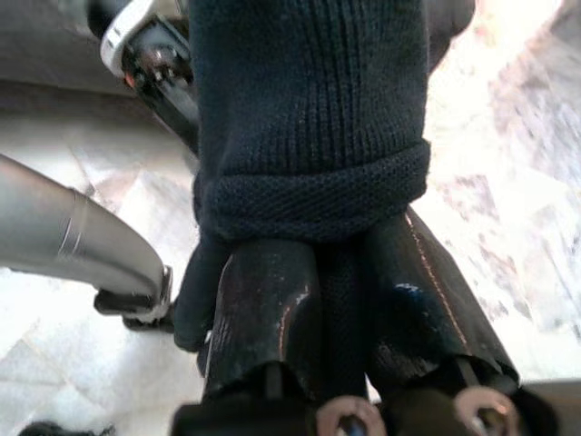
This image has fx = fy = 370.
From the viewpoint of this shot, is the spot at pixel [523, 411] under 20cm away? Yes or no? Yes
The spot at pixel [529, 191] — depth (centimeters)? 108.7cm
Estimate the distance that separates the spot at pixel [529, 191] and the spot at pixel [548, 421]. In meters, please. 1.230m
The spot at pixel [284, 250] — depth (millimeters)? 61mm
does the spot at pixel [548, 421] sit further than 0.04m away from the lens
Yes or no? Yes
